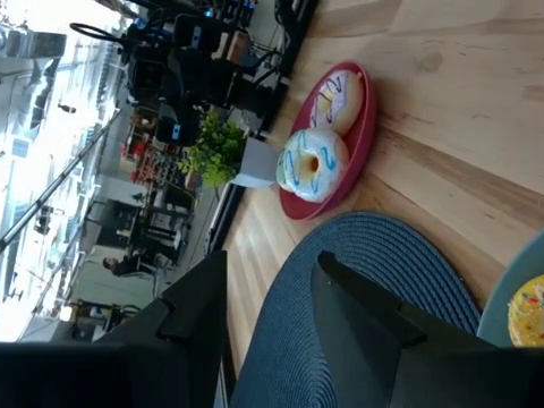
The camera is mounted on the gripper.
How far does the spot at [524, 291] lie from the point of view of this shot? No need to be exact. around 19 cm
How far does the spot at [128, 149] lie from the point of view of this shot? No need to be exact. around 457 cm
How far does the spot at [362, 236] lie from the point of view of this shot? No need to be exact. around 36 cm
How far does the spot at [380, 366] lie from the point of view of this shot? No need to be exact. around 7 cm
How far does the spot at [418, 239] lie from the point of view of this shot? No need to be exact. around 29 cm
